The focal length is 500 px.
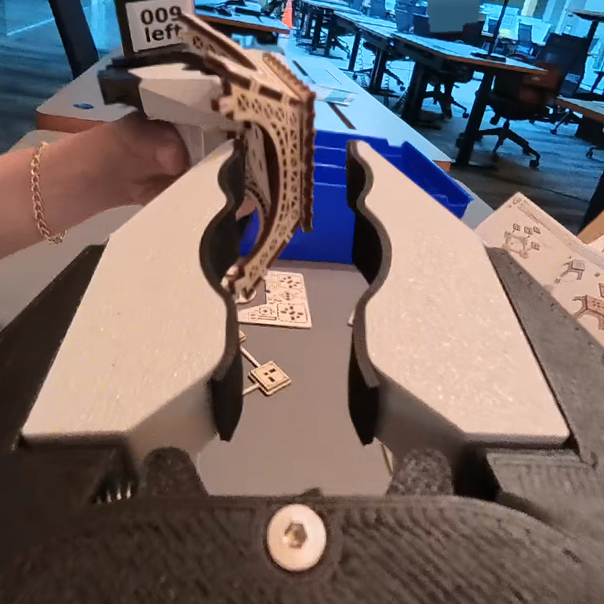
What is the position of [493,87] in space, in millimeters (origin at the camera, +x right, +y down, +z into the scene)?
(1502, -1677, 3638)

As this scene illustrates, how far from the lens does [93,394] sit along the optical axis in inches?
2.80

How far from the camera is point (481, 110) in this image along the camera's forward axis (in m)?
3.322

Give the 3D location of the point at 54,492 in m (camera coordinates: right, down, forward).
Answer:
(-0.028, 0.020, 0.063)

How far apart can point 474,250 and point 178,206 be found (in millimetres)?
59

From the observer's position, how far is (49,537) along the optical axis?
5.6 cm

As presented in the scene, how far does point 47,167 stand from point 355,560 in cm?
33.7

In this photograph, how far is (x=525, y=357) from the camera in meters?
0.077

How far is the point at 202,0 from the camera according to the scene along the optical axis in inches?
141.13

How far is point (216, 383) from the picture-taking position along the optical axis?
0.244 feet

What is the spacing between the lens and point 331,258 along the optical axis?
1.907ft

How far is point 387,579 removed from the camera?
5.4cm

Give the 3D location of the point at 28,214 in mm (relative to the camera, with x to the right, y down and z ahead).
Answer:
(-188, -62, 336)

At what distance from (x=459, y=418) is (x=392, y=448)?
0.015 metres

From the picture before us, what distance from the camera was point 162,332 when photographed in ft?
0.259
